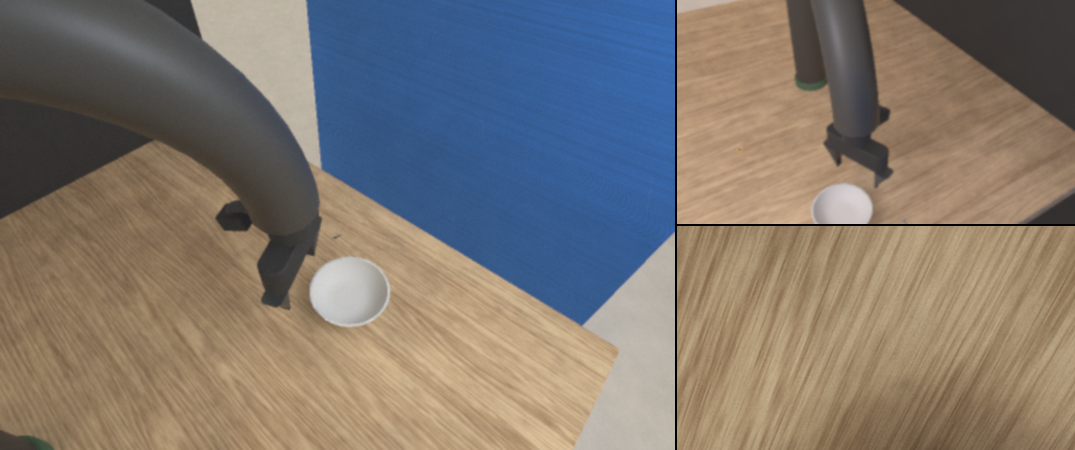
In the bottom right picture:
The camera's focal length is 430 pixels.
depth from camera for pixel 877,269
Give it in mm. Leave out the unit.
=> 136
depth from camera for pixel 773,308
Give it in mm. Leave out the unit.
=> 140
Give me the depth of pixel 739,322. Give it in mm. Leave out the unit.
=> 142
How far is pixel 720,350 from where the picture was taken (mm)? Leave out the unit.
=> 144
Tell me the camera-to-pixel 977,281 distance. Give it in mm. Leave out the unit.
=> 137
